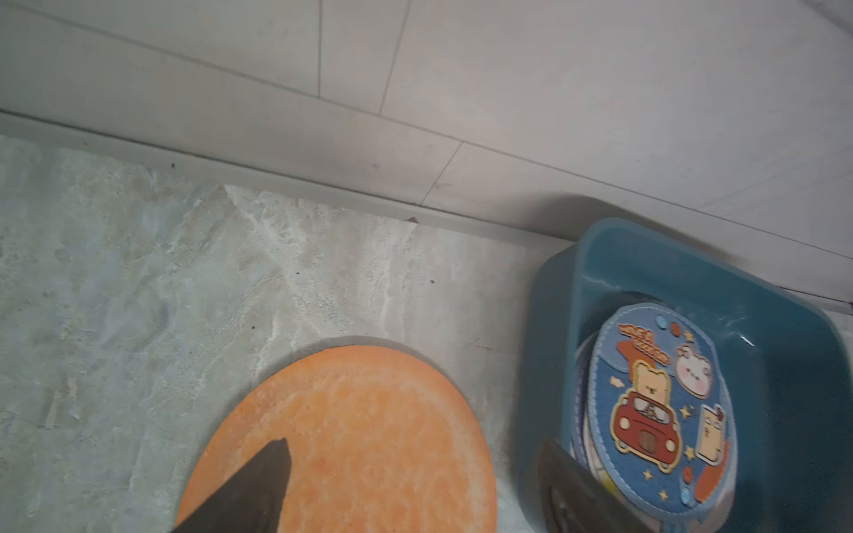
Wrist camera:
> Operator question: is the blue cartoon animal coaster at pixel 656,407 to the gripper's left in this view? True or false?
False
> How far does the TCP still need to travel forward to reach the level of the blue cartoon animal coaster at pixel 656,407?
Roughly 12.6 centimeters ahead of the tips.
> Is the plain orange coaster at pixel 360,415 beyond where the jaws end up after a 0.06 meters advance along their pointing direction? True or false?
True
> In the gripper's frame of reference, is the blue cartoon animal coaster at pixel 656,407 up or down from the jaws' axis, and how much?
The up/down move of the end effector in its own frame that lines it up with the blue cartoon animal coaster at pixel 656,407 is 13.3 centimeters down.
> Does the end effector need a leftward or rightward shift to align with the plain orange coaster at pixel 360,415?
It's left for the plain orange coaster at pixel 360,415.
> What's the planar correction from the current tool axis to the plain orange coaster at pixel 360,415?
In the gripper's frame, pointing the fingers straight at the plain orange coaster at pixel 360,415 calls for a shift of 4.0 centimeters left and 9.1 centimeters down.
